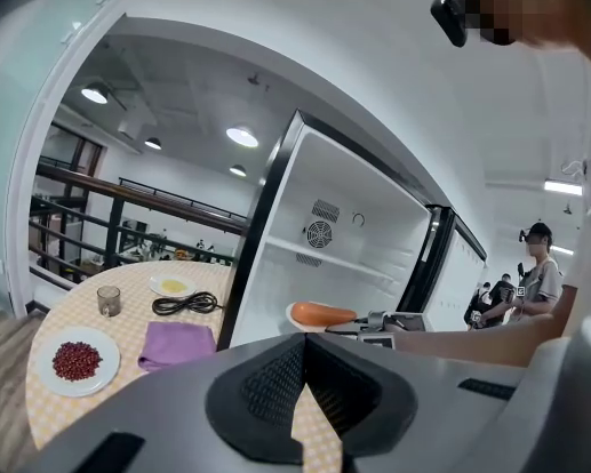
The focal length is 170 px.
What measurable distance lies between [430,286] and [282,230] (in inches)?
15.16

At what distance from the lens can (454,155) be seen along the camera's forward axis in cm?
158.3

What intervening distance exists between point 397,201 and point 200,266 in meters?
0.75

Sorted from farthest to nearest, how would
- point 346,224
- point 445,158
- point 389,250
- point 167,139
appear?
point 167,139 > point 445,158 > point 346,224 > point 389,250

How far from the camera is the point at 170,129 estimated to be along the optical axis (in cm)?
326.2

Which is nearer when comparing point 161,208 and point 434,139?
point 161,208

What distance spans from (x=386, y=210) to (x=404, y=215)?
0.05 m

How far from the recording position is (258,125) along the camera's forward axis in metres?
2.82

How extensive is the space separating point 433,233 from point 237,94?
3.17 m

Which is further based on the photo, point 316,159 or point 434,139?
point 434,139

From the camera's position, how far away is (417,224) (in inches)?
14.51

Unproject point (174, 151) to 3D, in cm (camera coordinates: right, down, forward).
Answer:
(-322.1, -229.2, 390.4)

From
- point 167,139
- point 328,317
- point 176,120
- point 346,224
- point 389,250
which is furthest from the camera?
point 167,139

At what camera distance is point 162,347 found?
226mm

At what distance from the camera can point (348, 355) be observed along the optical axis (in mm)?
70

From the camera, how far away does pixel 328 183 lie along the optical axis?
1.305 feet

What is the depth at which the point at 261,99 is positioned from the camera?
2.31m

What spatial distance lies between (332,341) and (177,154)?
556.1 centimetres

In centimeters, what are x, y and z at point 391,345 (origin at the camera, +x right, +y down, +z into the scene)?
(12.9, 14.8, 18.8)

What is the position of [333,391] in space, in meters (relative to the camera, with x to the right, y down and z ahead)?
(0.019, 0.081, 0.069)

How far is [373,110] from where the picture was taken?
110.3 cm

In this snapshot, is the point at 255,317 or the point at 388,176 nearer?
the point at 388,176

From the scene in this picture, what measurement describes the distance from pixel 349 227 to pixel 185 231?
567.2cm
